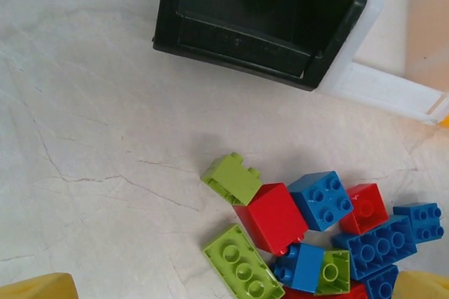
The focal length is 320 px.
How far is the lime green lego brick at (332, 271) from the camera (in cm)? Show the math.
Physical size ≈ 3.2 cm
Opposite edges: (332, 250), (332, 293)
Size in pixels = 293 - 250 = 43 px
Depth = focal length × physical size / size in pixels = 320 × 3.2 / 43 = 23.8 cm
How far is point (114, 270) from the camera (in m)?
0.208
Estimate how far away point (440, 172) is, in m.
0.306
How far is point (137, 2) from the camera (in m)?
0.228
